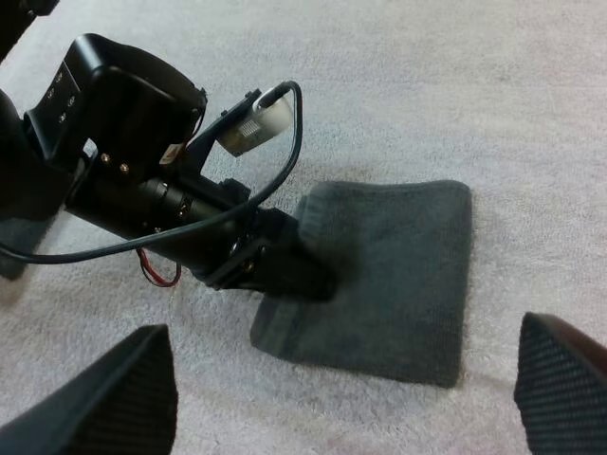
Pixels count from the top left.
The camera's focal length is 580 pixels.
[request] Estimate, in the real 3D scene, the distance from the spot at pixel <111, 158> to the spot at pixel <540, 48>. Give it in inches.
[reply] 14.8in
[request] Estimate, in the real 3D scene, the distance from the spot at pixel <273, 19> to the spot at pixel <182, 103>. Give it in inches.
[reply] 14.1in
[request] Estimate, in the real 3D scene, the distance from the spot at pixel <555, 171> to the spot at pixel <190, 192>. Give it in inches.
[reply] 10.7in
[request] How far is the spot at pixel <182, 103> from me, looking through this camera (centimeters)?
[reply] 30.6cm
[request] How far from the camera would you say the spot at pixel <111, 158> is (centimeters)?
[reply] 31.3cm
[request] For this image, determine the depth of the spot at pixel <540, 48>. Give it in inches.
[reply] 19.6in
